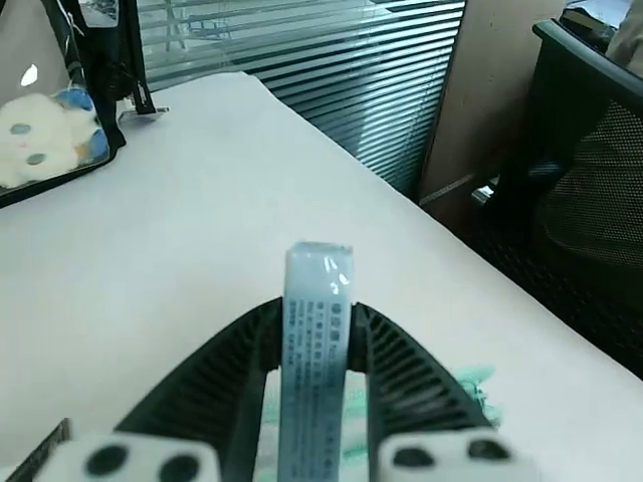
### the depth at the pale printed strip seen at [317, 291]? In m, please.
0.128

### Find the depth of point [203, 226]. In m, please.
0.466

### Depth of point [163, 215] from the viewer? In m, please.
0.472

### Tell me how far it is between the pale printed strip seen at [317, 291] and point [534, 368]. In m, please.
0.370

